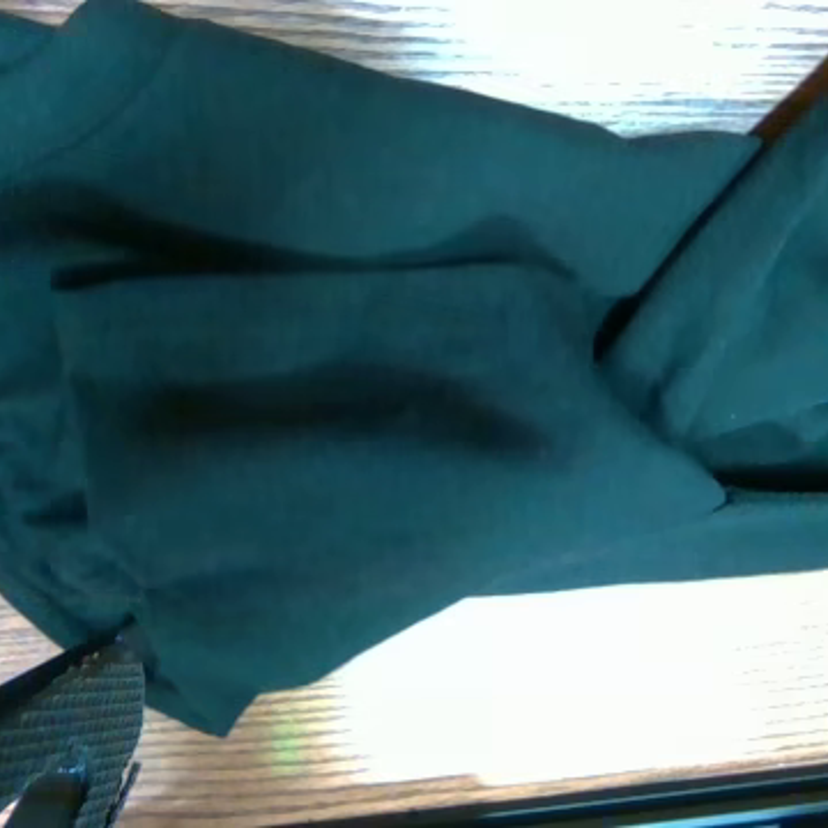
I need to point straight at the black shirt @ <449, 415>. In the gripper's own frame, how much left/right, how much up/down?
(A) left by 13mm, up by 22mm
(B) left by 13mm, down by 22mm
(B) left by 13mm, down by 22mm
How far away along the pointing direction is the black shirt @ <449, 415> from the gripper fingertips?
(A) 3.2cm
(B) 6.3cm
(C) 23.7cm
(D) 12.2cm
(D) 12.2cm
